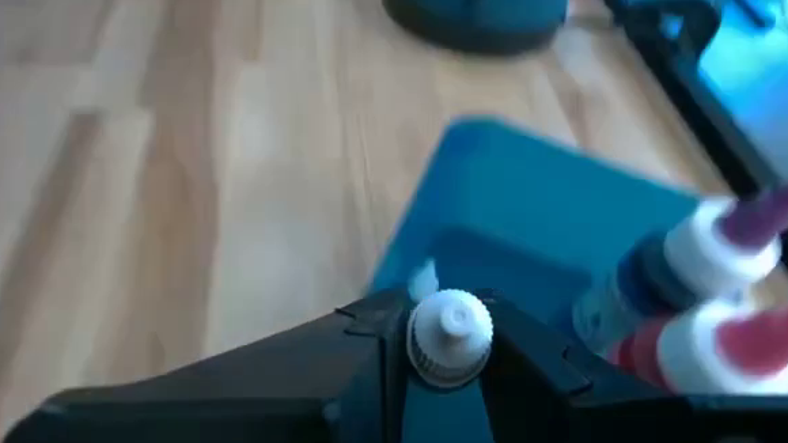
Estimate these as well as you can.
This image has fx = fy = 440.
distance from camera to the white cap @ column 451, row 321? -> 8.1 cm
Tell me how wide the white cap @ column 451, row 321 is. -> 1.6 cm
